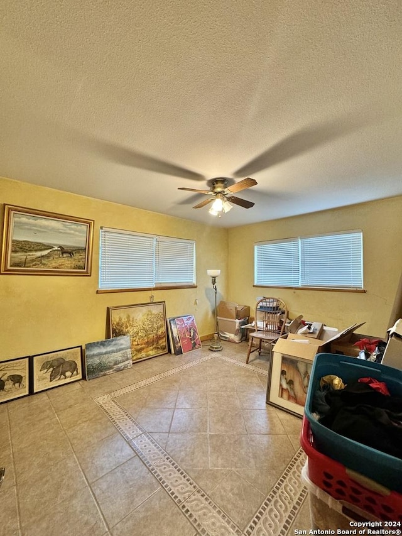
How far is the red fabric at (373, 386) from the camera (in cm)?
103.4
